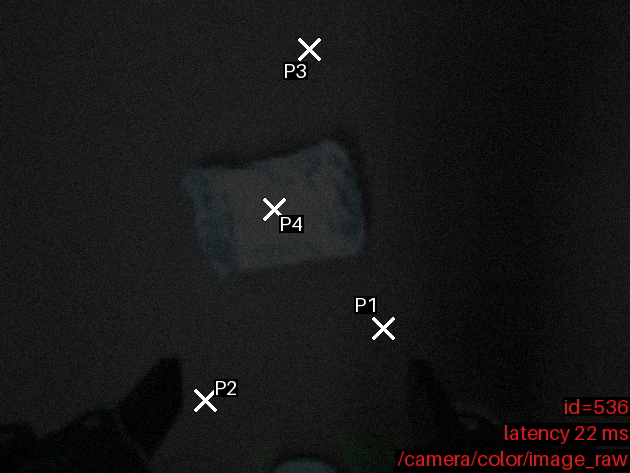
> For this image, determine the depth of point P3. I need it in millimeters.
~493 millimetres
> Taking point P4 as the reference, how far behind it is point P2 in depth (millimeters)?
~107 millimetres
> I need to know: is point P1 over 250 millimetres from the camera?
yep
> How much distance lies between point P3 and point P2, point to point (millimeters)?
~573 millimetres
